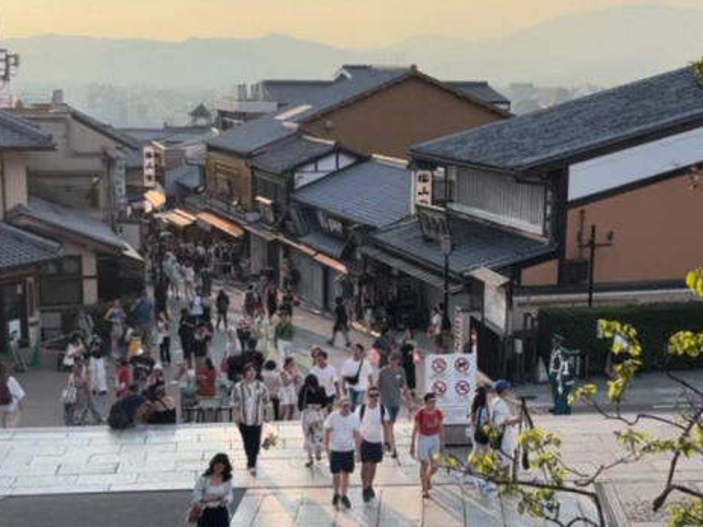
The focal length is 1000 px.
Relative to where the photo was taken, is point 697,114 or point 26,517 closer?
point 26,517

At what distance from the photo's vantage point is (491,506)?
14.3 m

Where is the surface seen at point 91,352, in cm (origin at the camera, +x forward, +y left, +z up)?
(2345, 617, -210)

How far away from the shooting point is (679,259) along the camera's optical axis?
24.9 m

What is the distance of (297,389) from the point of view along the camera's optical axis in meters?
20.5

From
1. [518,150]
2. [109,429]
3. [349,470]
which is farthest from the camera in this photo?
[518,150]

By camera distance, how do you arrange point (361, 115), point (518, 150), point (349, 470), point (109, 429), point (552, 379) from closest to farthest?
point (349, 470) < point (109, 429) < point (552, 379) < point (518, 150) < point (361, 115)

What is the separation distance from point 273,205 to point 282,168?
173 centimetres

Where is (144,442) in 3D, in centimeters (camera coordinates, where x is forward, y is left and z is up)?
(1735, 363, -315)

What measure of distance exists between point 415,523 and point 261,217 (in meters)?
33.6

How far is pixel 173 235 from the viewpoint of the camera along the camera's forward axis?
2316 inches

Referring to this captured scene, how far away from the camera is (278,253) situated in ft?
144

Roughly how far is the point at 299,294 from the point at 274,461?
23798 mm

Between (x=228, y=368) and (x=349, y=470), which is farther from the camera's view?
(x=228, y=368)

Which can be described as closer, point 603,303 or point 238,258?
point 603,303

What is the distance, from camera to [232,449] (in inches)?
668

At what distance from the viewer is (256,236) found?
4689 centimetres

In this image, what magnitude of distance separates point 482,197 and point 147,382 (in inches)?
510

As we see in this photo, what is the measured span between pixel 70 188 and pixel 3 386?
61.5 ft

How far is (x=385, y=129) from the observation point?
48.2 metres

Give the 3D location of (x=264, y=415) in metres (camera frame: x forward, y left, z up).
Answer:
(18.20, 1.59, -2.79)

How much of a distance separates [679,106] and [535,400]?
9.09 meters

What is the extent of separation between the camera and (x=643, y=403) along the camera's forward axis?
20739mm
